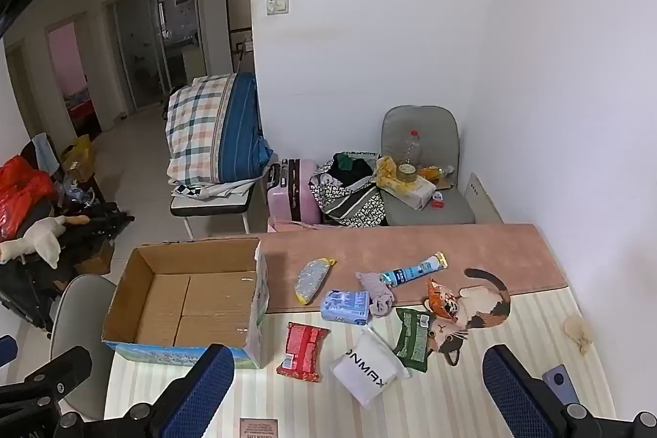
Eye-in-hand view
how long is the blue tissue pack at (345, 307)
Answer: 9.8 cm
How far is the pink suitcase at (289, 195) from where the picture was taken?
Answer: 125.7 cm
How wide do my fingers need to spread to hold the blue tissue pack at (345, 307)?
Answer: 6.6 cm
